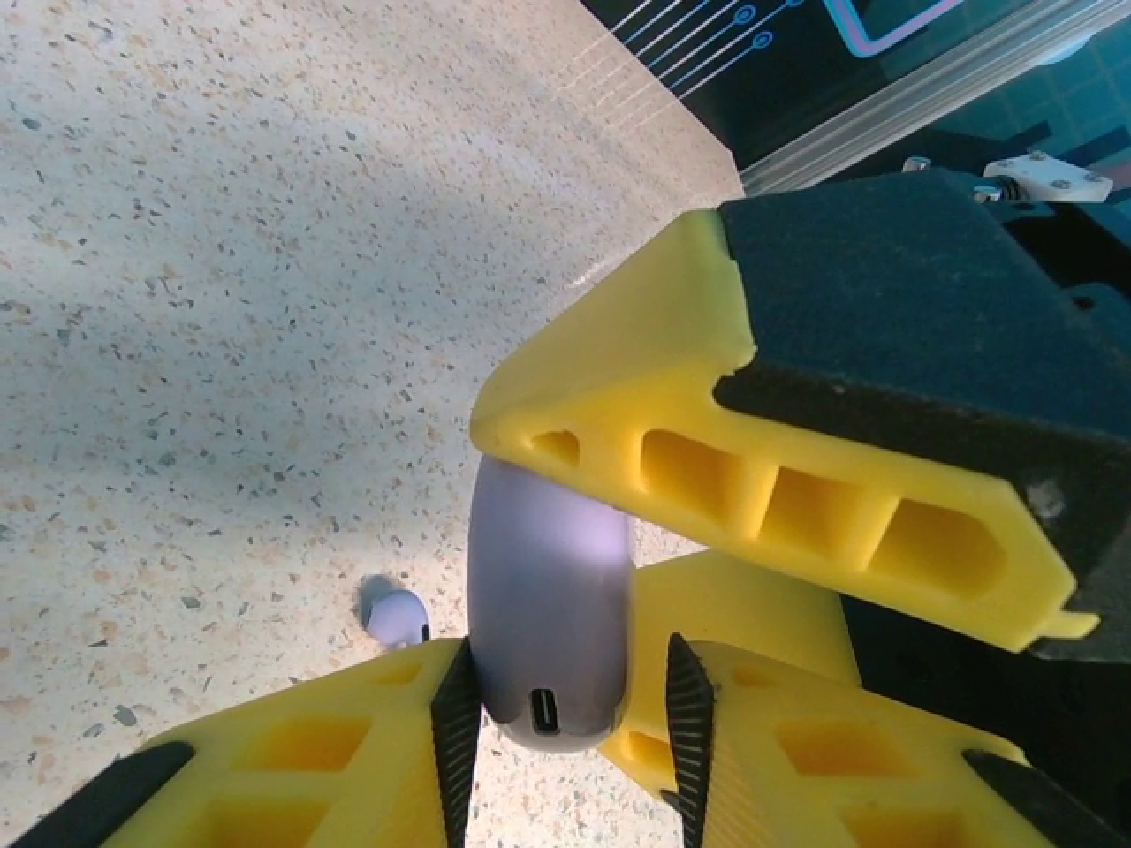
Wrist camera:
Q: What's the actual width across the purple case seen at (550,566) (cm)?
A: The purple case seen at (550,566): about 2.0 cm.
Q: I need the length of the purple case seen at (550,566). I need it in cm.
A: It's 3.3 cm long.
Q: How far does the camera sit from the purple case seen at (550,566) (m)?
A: Looks like 0.081 m.
